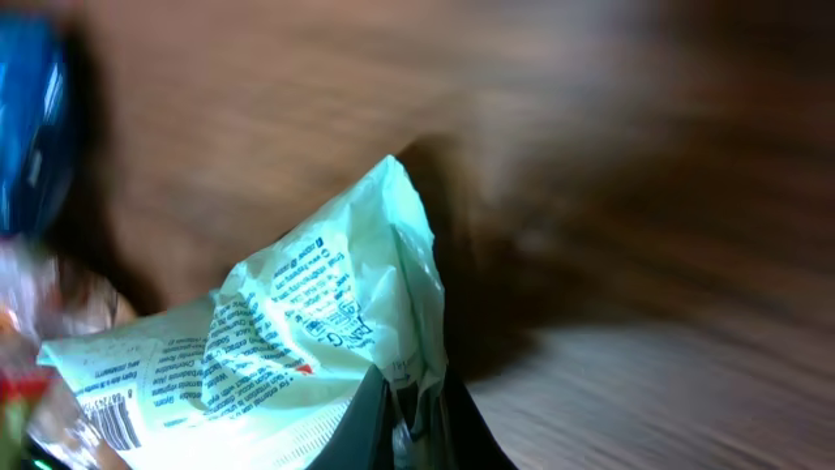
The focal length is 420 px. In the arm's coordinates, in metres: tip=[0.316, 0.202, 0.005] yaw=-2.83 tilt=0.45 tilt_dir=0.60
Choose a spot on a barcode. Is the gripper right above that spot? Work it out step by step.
Barcode: pixel (108, 417)
Spot straight below the gripper: (441, 337)
Error right in the image ≈ -0.071 m
Error up in the image ≈ -0.016 m
Image right, in the arm's axes = (cos(yaw), sin(yaw)) = (cos(-2.83), sin(-2.83)) = (-0.952, -0.307)
Image up, in the arm's axes = (-sin(yaw), cos(yaw)) = (0.307, -0.952)
Move = error right × image right + error up × image up = -0.071 × (-0.952, -0.307) + (-0.016) × (0.307, -0.952) = (0.063, 0.037) m
Goal = tip + move = (0.316, 0.202) + (0.063, 0.037) = (0.379, 0.239) m
Distance to move = √(0.063² + 0.037²) = 0.073 m
Lined up (within 0.02 m)? 0.073 ≥ 0.02, so no
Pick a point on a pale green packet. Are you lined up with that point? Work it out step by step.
Pale green packet: pixel (213, 385)
Spot straight below the gripper: (441, 337)
Error right in the image ≈ -0.044 m
Error up in the image ≈ -0.004 m
Image right, in the arm's axes = (cos(yaw), sin(yaw)) = (cos(-2.83), sin(-2.83)) = (-0.952, -0.307)
Image up, in the arm's axes = (-sin(yaw), cos(yaw)) = (0.307, -0.952)
Move = error right × image right + error up × image up = -0.044 × (-0.952, -0.307) + (-0.004) × (0.307, -0.952) = (0.041, 0.017) m
Goal = tip + move = (0.316, 0.202) + (0.041, 0.017) = (0.357, 0.219) m
Distance to move = √(0.041² + 0.017²) = 0.044 m
Lined up (within 0.02 m)? 0.044 ≥ 0.02, so no
